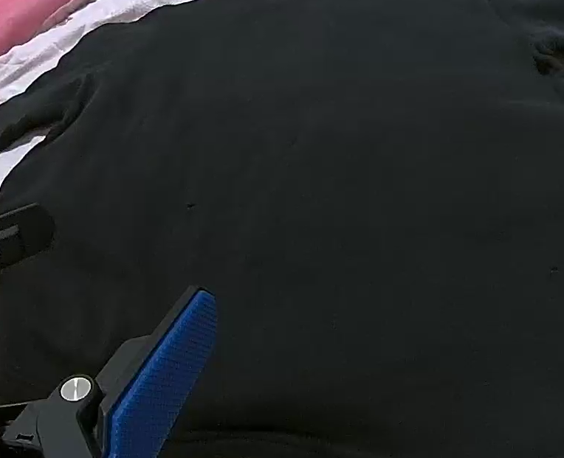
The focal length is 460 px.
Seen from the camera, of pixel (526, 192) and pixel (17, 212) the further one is pixel (526, 192).
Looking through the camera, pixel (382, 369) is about 16.9 centimeters away.
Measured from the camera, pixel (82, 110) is 36.1 centimeters away.
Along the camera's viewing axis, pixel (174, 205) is 25.8 centimeters out.
